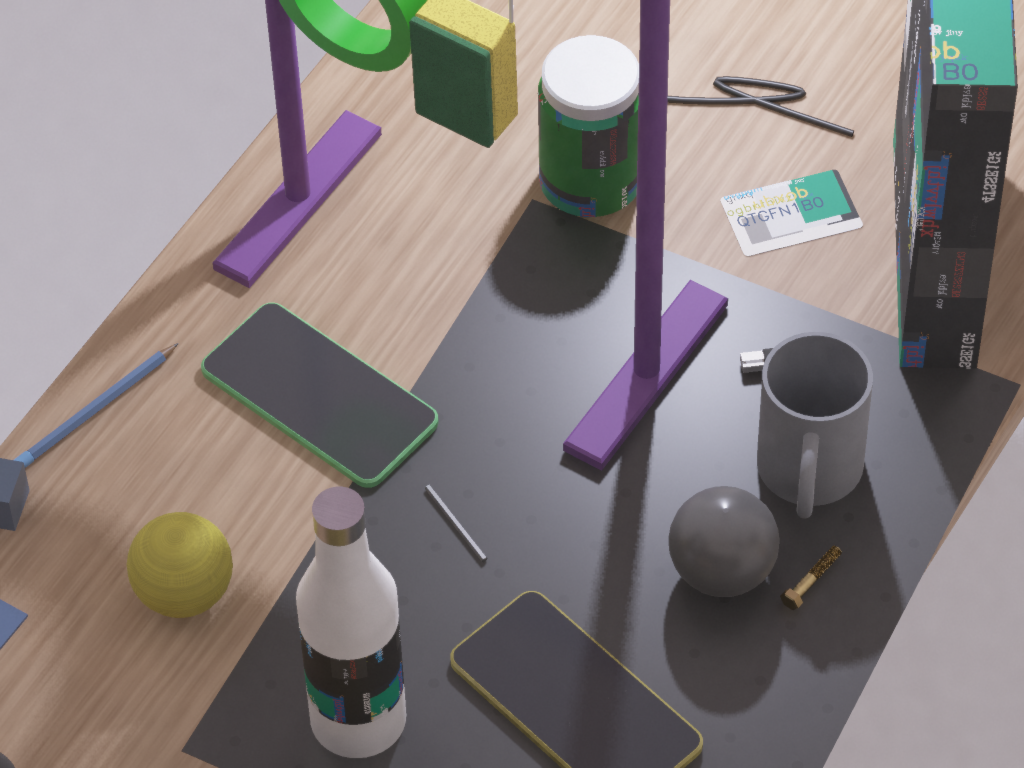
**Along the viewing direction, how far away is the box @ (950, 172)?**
approx. 2.28 metres

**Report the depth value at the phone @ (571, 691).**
approx. 2.29 metres

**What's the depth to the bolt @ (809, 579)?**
approx. 2.33 metres

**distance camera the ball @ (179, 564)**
approx. 2.29 metres

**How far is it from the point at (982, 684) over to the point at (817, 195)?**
approx. 0.95 metres

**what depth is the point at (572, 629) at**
approx. 2.32 metres

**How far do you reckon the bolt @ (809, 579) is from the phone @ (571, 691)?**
approx. 0.17 metres

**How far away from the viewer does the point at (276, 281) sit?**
approx. 2.49 metres

